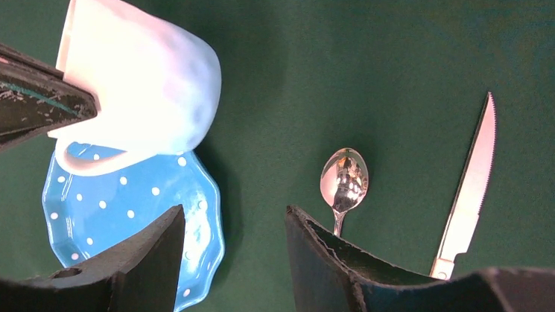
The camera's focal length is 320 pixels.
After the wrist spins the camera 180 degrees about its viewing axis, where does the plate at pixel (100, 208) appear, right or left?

right

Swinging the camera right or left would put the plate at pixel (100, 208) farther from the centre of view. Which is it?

right

